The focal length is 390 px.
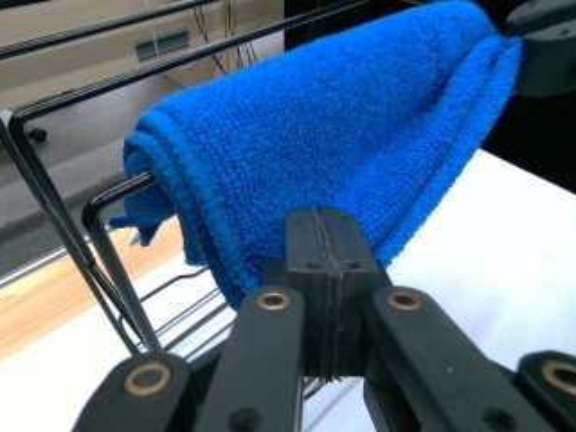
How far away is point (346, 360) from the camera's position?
82mm

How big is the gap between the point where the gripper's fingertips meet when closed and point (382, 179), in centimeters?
3.2

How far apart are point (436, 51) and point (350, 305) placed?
0.373ft

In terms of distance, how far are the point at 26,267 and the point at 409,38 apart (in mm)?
1284

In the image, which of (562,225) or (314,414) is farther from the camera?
(562,225)

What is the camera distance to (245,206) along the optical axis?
9.8 centimetres

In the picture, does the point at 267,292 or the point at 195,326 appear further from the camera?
the point at 195,326

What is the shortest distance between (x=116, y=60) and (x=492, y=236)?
4.167 ft

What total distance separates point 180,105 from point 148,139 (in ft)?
0.05

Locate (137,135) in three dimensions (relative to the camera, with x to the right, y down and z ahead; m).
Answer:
(-0.039, -0.021, 0.098)

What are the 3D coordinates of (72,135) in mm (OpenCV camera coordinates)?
(-891, -332, 1574)

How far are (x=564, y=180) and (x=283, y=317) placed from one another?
1.37m

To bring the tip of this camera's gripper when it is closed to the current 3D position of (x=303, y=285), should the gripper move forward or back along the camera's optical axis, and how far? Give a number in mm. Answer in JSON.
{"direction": "back", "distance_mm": 35}

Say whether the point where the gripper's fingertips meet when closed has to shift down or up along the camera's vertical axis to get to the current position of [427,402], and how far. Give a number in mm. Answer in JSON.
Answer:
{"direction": "down", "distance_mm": 18}

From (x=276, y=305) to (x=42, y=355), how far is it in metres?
0.34

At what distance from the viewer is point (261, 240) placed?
102 mm

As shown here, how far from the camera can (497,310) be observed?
38.3 centimetres

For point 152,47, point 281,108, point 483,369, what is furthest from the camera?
point 152,47

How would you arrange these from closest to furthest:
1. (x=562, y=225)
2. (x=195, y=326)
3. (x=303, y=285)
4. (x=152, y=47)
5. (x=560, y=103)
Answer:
(x=303, y=285) → (x=195, y=326) → (x=562, y=225) → (x=560, y=103) → (x=152, y=47)

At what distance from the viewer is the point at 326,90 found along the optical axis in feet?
0.41

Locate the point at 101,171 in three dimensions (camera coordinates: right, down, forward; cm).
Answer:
(-69.3, -16.4, 142.1)

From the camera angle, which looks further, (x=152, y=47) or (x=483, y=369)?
(x=152, y=47)

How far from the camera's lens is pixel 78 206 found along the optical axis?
1.29 metres

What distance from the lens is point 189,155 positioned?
0.09 meters

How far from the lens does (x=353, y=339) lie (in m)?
0.08

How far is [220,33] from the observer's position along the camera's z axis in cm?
147.3

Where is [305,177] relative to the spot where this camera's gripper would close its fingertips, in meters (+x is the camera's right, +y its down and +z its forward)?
(-0.002, -0.017, -0.004)
